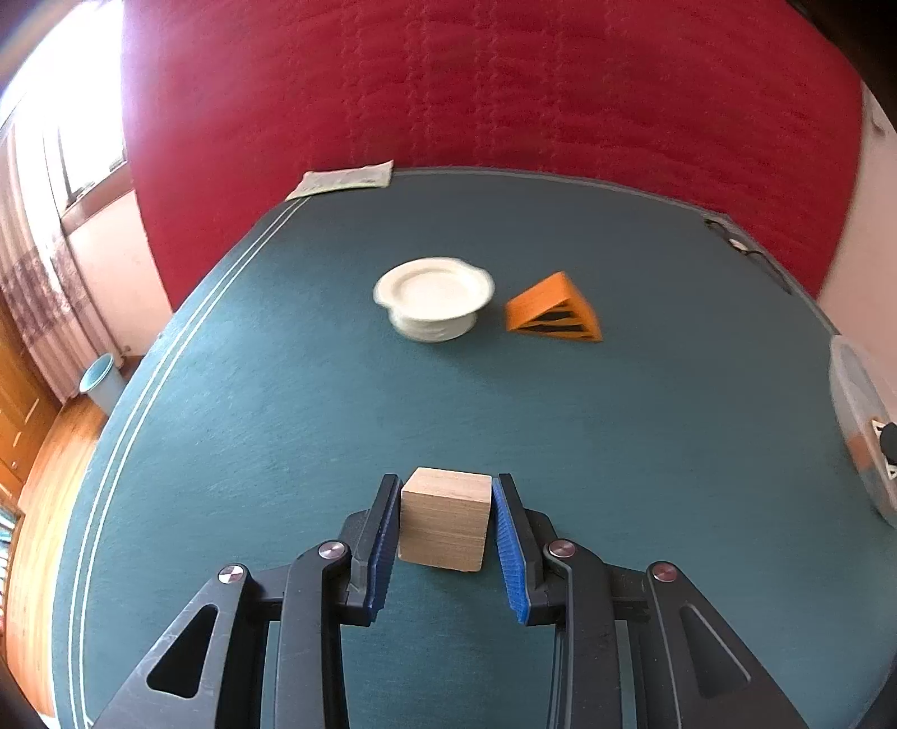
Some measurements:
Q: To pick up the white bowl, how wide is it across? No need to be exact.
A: 6 centimetres
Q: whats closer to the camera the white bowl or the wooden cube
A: The wooden cube
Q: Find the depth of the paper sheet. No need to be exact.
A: 41 centimetres
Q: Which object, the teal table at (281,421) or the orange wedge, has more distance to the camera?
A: The orange wedge
